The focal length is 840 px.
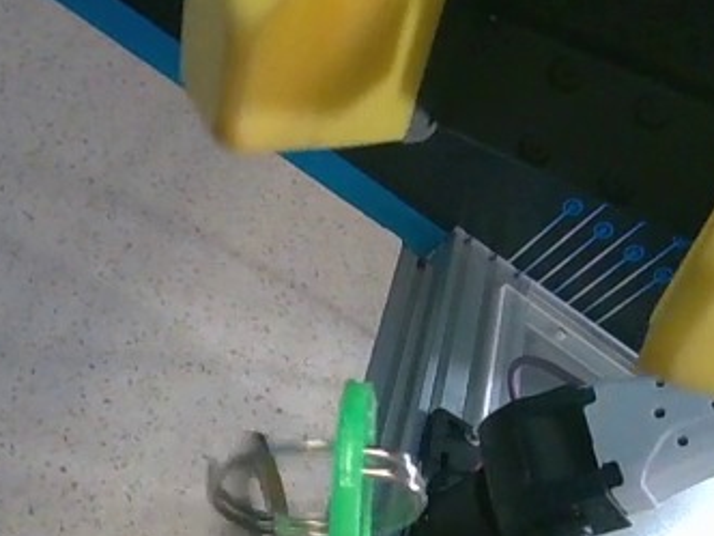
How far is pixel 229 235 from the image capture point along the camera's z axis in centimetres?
60.5

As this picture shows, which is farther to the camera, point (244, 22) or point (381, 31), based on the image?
point (381, 31)

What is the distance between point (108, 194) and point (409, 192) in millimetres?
298

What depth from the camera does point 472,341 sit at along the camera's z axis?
69.5 cm

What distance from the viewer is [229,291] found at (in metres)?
0.57

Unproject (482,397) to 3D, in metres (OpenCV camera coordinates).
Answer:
(0.098, 0.101, 0.655)

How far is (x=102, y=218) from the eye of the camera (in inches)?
21.54

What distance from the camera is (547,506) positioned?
0.44m

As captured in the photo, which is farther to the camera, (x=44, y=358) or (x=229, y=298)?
(x=229, y=298)

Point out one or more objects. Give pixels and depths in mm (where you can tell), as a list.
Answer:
- keyring (261, 496)
- green tag (351, 478): 71 mm

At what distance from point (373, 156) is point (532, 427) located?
35.1 cm

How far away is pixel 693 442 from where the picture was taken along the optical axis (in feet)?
1.38

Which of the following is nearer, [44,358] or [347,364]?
[44,358]

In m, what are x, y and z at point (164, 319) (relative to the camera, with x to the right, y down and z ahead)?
(-0.122, 0.033, 0.527)

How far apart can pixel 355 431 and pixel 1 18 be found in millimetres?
620

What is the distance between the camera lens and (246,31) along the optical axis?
8.1cm

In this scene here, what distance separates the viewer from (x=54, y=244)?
51.4 centimetres

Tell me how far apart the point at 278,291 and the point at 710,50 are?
483mm
